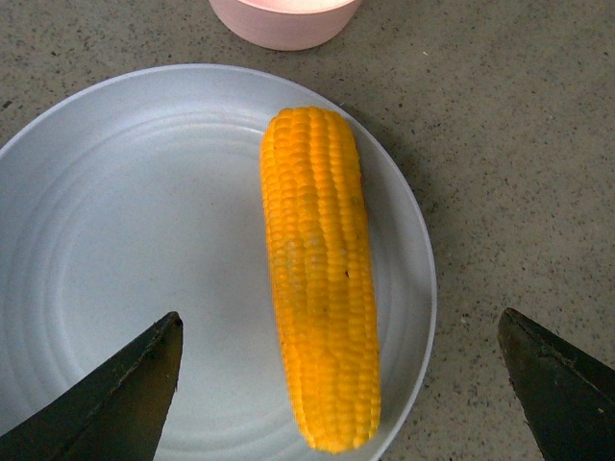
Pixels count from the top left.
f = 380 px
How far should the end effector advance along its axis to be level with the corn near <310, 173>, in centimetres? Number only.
9.1

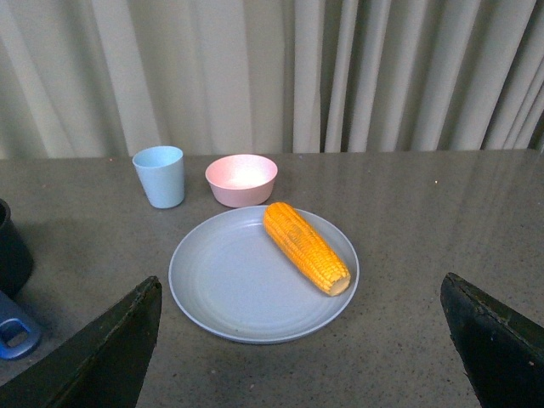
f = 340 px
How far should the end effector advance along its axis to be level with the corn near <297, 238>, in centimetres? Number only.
26.8

